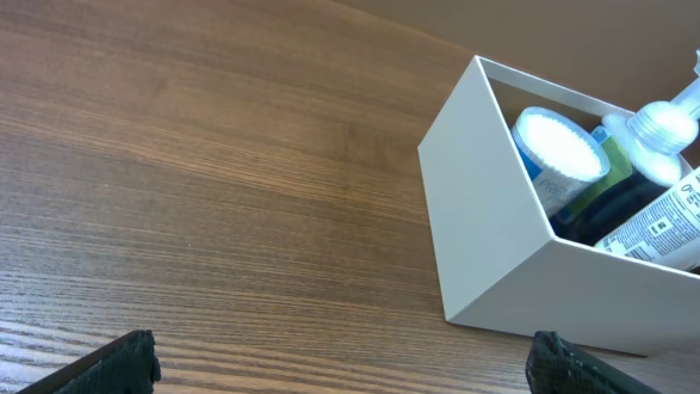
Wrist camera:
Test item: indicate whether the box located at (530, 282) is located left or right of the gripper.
Right

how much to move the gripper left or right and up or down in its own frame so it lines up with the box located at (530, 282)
Right: 10.7 cm / down: 6.1 cm

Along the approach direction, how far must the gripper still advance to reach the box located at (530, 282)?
11.1 cm

